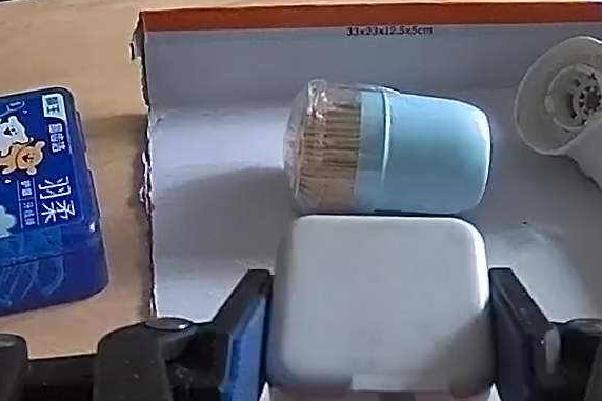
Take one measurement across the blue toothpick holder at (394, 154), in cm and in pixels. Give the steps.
True size ≈ 7.5 cm
Edge pixels: (283, 146), (491, 150)
Size in the image = √((491 - 283)² + (150 - 146)²) = 208 px
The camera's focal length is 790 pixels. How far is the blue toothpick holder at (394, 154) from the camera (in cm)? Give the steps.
Distance = focal length × true size / size in the image = 790 × 7.5 / 208 = 28.5 cm
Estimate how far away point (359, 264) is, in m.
0.14
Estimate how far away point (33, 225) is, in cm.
23.9
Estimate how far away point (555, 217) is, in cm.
31.3
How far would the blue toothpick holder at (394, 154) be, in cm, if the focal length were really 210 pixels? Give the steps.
Distance = focal length × true size / size in the image = 210 × 7.5 / 208 = 7.6 cm
